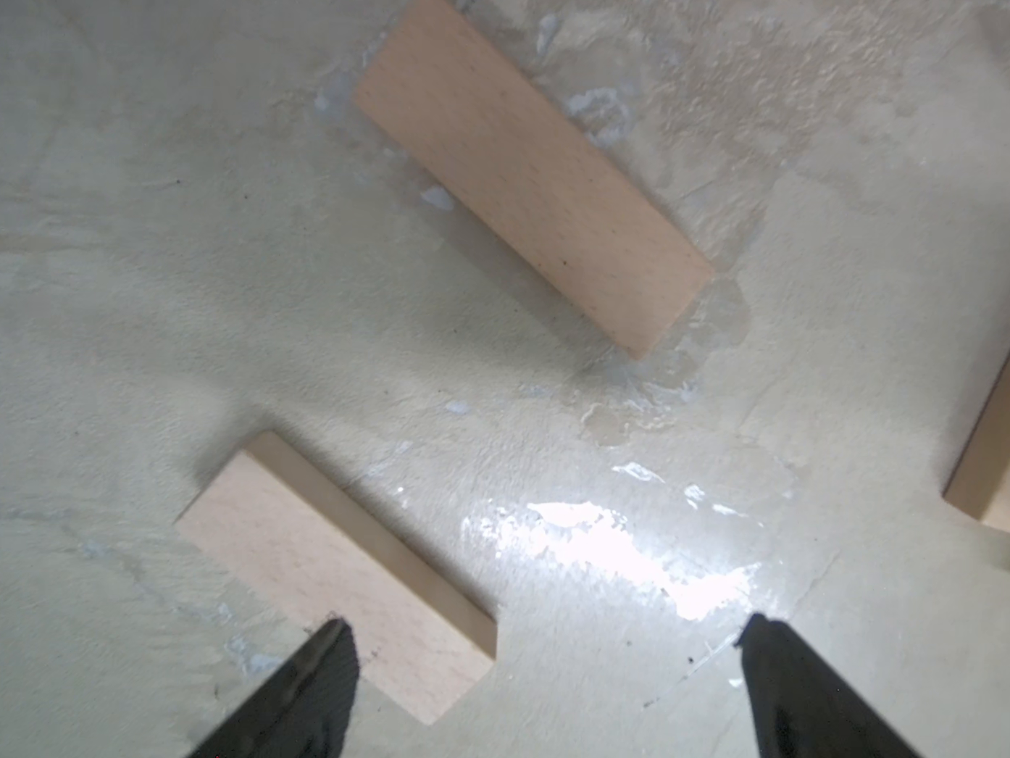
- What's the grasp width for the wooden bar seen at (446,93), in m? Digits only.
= 0.03
